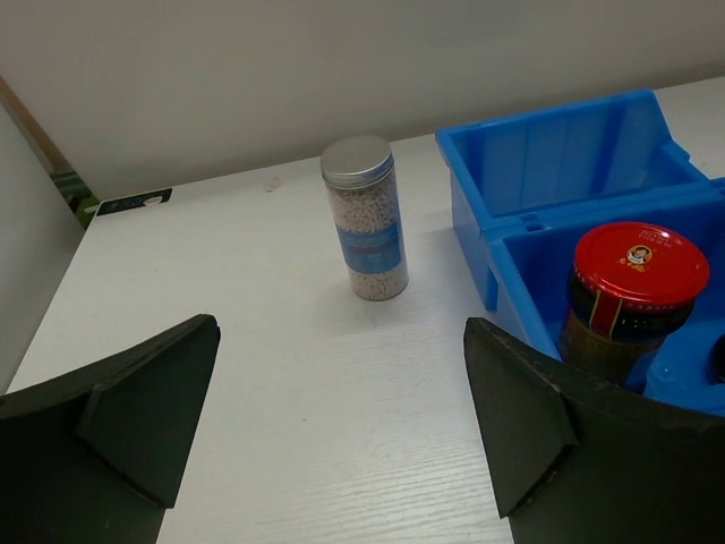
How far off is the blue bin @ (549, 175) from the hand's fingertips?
approximately 396 millimetres
